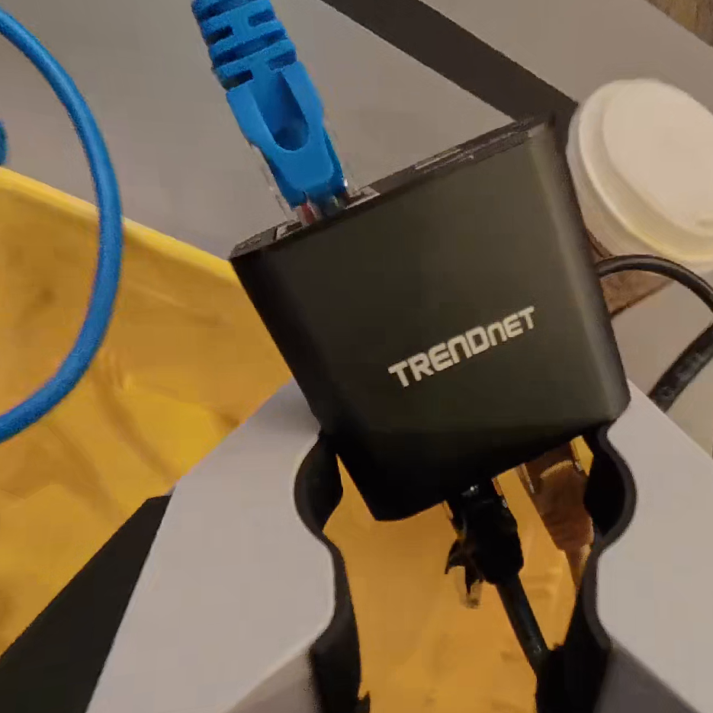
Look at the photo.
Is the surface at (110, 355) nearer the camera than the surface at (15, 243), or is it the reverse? The surface at (15, 243).
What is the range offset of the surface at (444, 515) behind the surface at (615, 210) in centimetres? About 4.4cm.
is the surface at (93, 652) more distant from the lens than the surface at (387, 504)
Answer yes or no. No.
